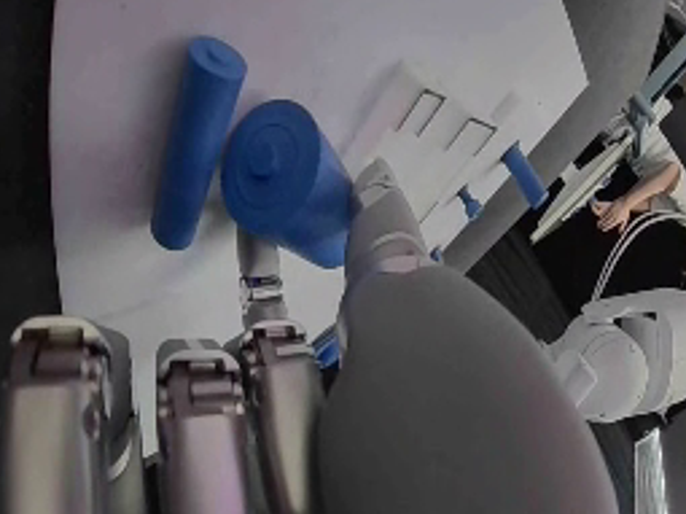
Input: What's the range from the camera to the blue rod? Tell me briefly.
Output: Roughly 0.075 meters from the viewpoint.
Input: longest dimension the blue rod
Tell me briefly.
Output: 0.049 meters, roughly.
